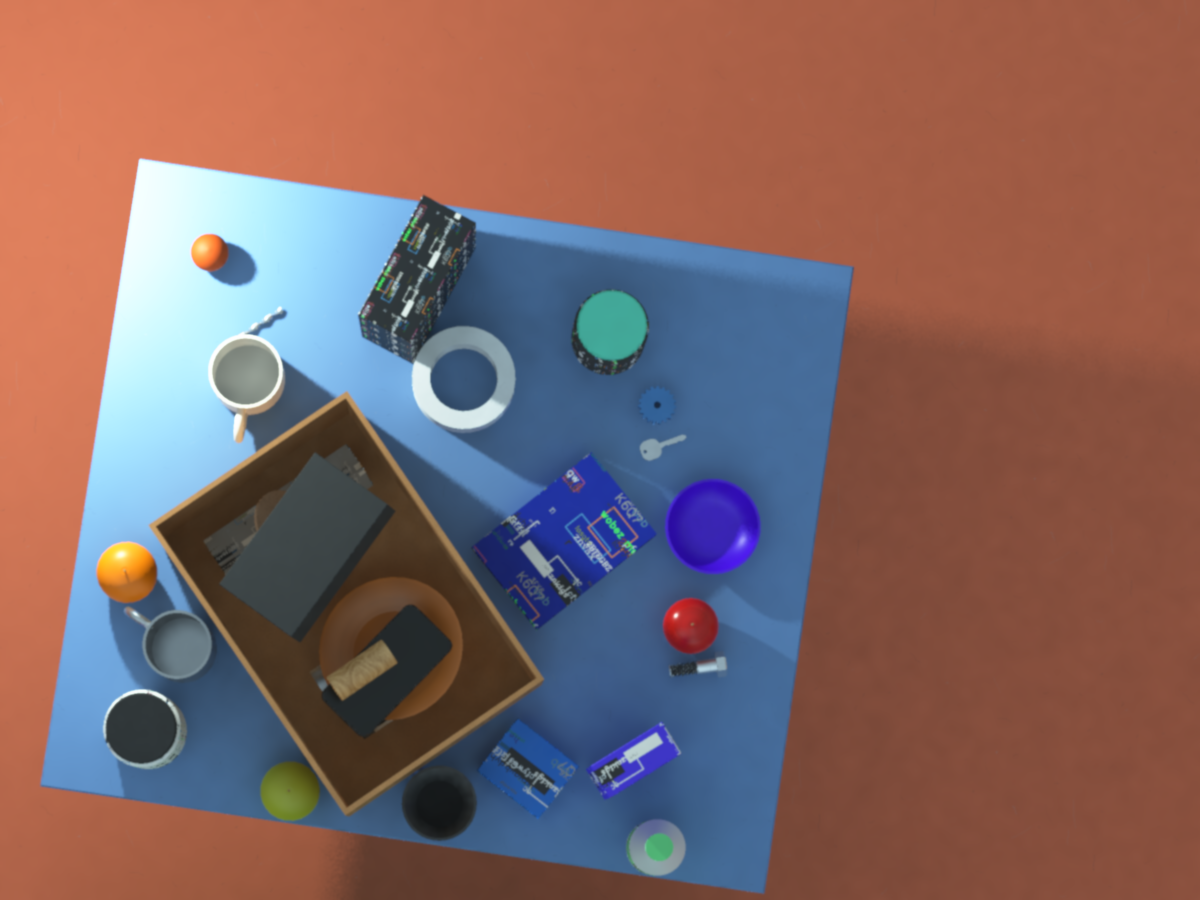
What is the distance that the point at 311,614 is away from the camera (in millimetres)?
4809

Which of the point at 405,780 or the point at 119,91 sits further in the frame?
the point at 119,91

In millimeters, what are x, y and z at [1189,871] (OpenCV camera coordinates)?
(749, 535, 5642)

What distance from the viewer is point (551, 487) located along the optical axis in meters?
4.968

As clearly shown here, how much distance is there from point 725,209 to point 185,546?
3.422 ft

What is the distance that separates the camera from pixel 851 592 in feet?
18.570

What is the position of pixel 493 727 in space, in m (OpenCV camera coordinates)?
(-0.119, 0.311, 4.972)

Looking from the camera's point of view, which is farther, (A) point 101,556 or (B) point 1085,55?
(B) point 1085,55

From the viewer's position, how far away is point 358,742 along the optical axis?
16.282ft

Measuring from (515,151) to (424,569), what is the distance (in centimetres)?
88.7

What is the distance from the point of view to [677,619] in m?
4.936

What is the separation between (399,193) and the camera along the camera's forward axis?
5.688 metres

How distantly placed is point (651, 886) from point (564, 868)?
0.369 feet

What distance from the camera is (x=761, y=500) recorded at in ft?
16.421

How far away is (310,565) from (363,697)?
16.7 cm

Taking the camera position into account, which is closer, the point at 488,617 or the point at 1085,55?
the point at 488,617

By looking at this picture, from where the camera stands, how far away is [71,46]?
569.2 cm
